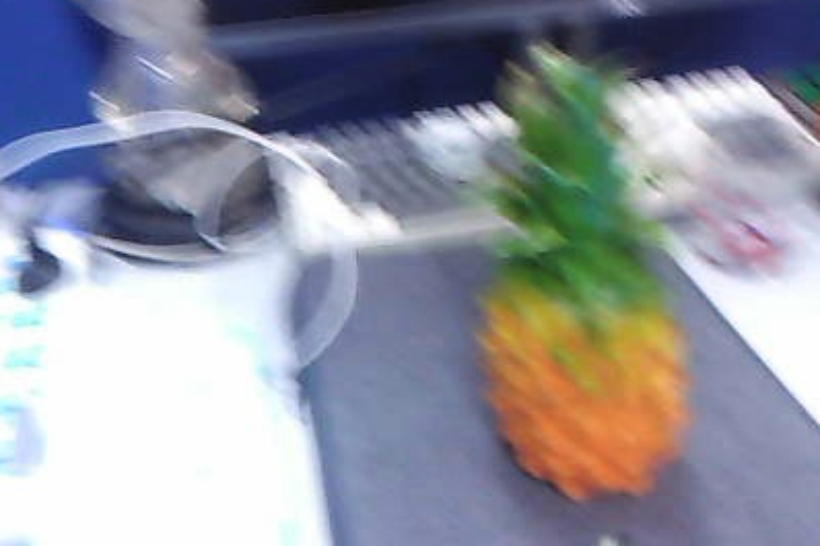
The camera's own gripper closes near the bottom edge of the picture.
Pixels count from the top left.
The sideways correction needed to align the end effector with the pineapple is 12.6 centimetres right.
